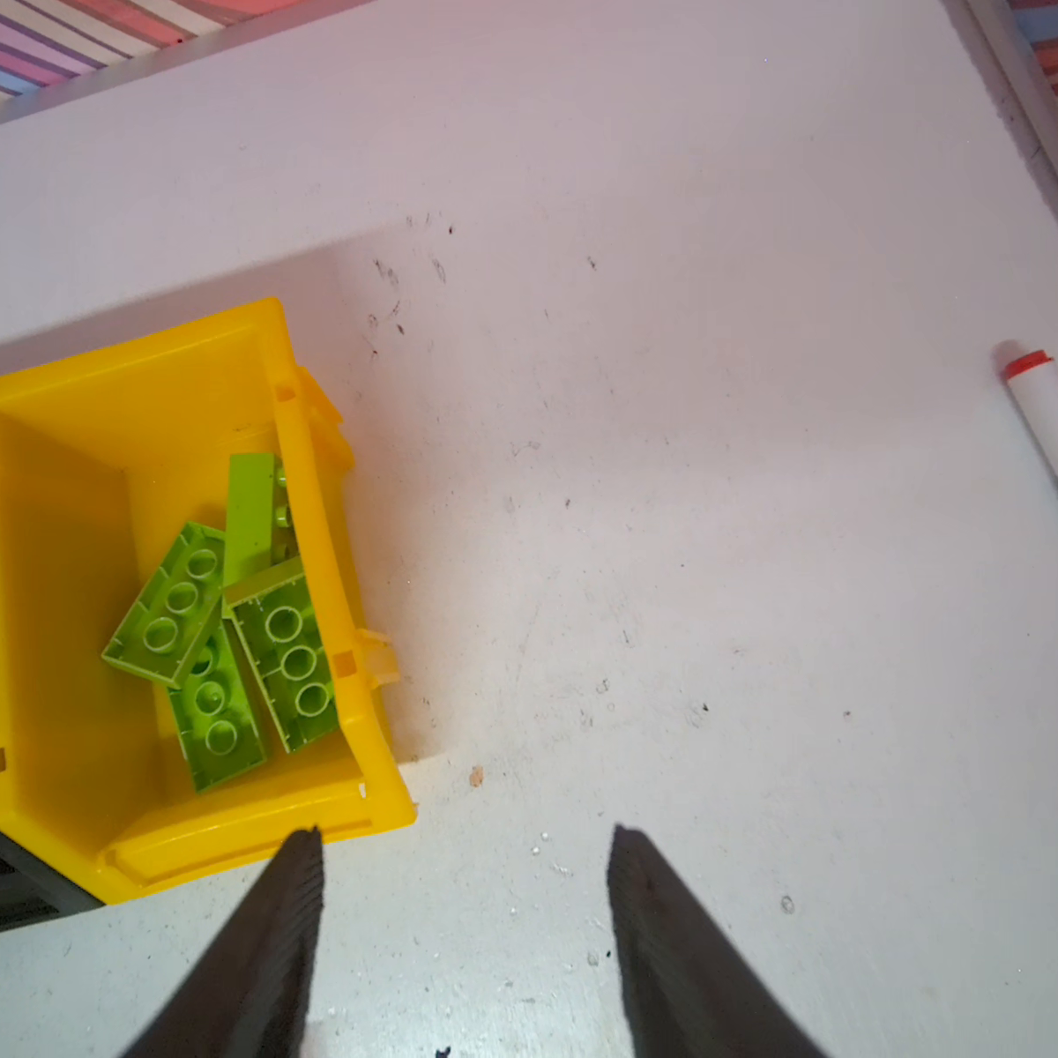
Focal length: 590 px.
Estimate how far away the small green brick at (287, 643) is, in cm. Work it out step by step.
Real size ≈ 6.7 cm
Edge pixels: (260, 574), (323, 735)
Size in pixels = sqrt((323 - 260)^2 + (735 - 574)^2) = 173 px
Distance from the camera = focal length * real size / size in pixels = 590 * 6.7 / 173 = 22.8 cm
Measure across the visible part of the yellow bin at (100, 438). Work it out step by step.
Real size ≈ 18.2 cm
Edge pixels: (110, 347), (220, 870)
Size in pixels = sqrt((220 - 110)^2 + (870 - 347)^2) = 534 px
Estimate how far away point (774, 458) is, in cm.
26.2
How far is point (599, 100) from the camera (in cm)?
30.5
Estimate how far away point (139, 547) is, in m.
0.276
